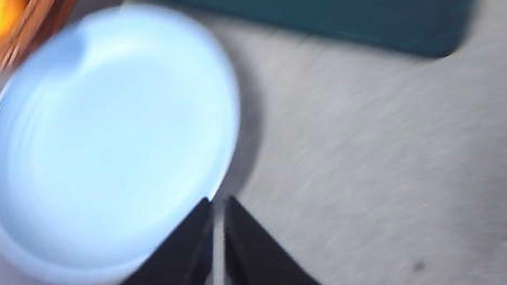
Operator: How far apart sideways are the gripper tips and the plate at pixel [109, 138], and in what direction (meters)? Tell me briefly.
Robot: 0.080 meters left.
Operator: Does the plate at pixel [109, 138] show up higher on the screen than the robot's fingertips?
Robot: Yes.
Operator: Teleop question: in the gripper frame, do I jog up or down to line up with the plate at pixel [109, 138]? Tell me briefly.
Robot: Shift down.
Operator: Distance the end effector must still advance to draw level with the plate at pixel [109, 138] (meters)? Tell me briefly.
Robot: 0.228 meters forward.
